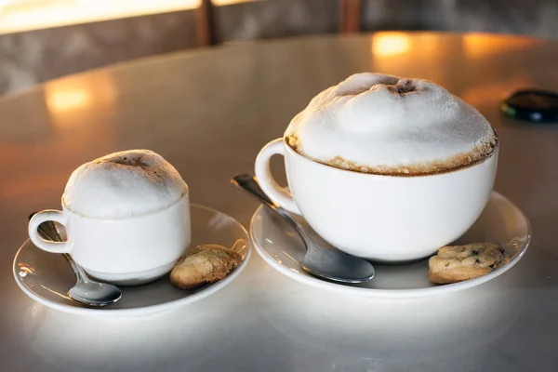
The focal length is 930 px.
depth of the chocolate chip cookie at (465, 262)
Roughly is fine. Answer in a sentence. Looking through the camera, the chocolate chip cookie at (465, 262) is about 50 cm away.
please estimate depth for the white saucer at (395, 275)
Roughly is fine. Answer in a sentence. Relative to the camera, the white saucer at (395, 275) sits at a depth of 51 cm.
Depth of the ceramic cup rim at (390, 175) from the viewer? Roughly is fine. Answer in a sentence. The ceramic cup rim at (390, 175) sits 49 cm from the camera.
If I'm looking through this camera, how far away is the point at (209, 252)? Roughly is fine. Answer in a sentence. The scene depth at the point at (209, 252) is 52 cm.
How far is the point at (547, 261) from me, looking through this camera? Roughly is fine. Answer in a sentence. From where the picture was taken, the point at (547, 261) is about 55 cm away.
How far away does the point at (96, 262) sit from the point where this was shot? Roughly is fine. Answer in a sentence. From the viewpoint of this photo, the point at (96, 262) is 51 cm away.
